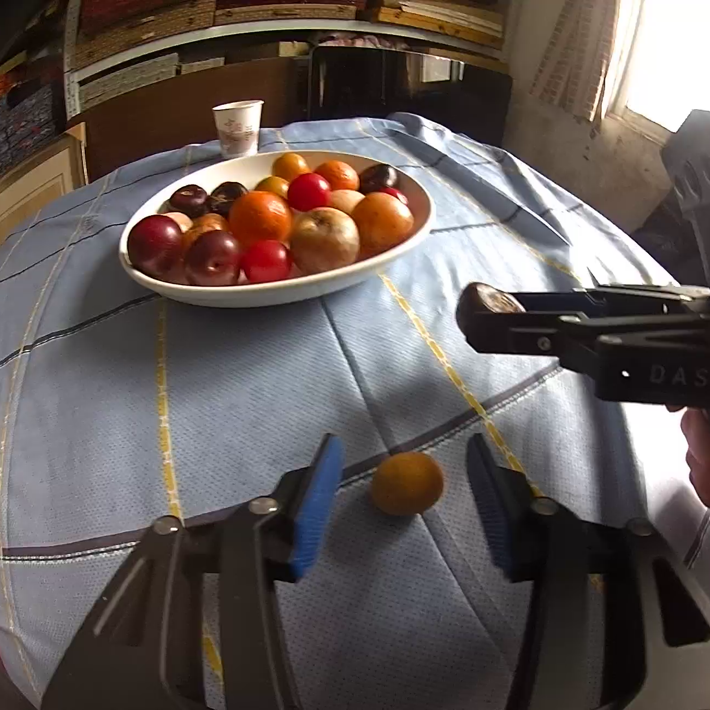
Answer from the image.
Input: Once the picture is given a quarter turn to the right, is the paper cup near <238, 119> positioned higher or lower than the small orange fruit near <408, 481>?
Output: higher
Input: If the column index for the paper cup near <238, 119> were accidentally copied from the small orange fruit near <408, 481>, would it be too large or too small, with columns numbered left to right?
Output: too large
